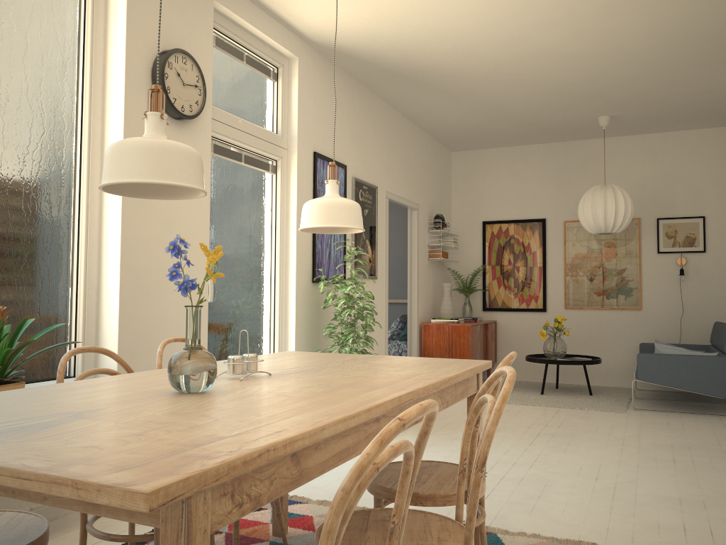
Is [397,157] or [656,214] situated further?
[656,214]

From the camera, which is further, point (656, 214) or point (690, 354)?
point (656, 214)

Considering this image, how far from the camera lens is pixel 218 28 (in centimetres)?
392

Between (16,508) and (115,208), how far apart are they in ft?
4.52

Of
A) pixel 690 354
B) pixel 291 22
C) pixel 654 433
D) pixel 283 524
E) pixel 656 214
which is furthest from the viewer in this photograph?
pixel 656 214

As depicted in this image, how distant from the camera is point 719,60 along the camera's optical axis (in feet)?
16.4

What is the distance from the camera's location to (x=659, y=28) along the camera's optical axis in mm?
4415

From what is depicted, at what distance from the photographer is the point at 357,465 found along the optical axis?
87 centimetres

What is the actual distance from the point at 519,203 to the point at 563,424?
137 inches

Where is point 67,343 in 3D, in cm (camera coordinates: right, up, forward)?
(-120, -31, 256)

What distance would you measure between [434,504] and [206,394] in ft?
2.55

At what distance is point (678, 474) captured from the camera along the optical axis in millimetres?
3586

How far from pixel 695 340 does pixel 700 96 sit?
2.67 m

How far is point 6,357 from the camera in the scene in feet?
7.69

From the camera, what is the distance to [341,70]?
17.2 feet

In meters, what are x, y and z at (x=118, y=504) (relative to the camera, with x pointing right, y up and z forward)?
(-0.30, -0.29, 0.77)

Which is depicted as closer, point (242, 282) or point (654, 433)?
point (242, 282)

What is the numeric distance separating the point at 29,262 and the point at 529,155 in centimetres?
627

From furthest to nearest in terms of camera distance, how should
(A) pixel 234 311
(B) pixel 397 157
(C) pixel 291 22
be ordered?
1. (B) pixel 397 157
2. (C) pixel 291 22
3. (A) pixel 234 311

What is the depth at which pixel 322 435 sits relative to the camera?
3.77ft

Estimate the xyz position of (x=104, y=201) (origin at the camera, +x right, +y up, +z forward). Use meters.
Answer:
(-1.27, 0.32, 3.09)

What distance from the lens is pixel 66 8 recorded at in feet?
9.78

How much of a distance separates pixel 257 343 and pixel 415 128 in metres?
3.59
